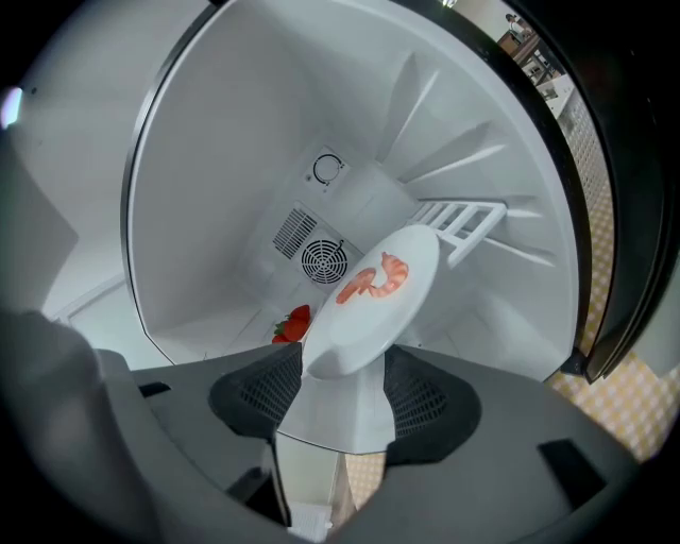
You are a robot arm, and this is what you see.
distance from the point at column 215, row 201 to the point at column 217, row 177 (millimeters)	29
the point at column 250, row 134 to the point at column 231, row 176 straight line (millimeters)	48
viewer distance to the point at column 215, row 201 (millimeters)	136
more distant: the point at column 231, row 176 or the point at column 455, row 289	point at column 455, row 289
